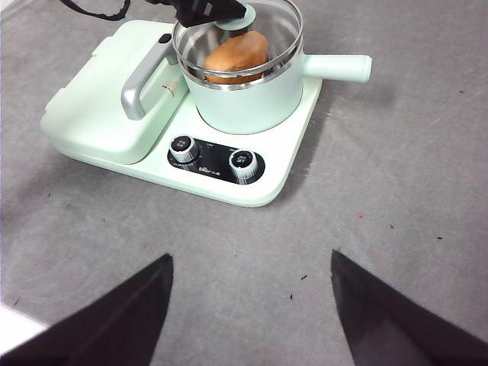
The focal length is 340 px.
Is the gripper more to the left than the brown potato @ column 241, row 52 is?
Nope.
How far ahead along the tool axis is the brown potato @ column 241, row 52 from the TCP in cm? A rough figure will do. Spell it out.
Thirty-four centimetres.
